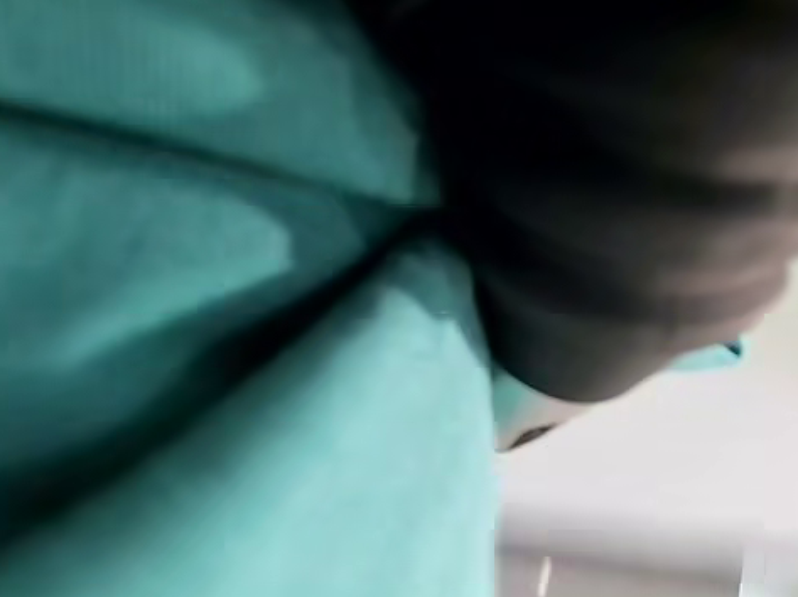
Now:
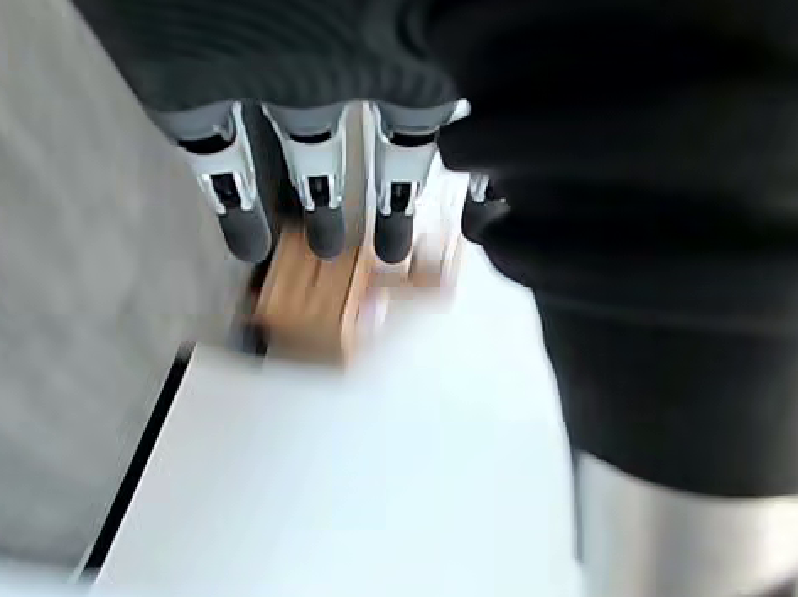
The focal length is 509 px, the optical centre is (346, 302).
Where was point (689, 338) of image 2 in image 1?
on the gripper
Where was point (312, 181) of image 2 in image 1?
moved
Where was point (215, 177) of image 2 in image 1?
moved
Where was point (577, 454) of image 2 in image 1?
on the gripper
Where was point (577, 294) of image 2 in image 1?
on the gripper
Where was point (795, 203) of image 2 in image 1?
on the gripper
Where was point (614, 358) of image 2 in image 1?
on the gripper
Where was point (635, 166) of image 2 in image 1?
on the gripper
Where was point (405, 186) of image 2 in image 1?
moved
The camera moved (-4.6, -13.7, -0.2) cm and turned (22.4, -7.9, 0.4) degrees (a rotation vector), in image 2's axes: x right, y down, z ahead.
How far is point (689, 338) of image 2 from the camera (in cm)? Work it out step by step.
Match in image 1: it moves with the camera, so can't triangulate
Depth ≈ 5.7 cm
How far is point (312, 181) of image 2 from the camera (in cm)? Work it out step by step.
Match in image 1: it moved, so can't triangulate
Depth ≈ 13.9 cm
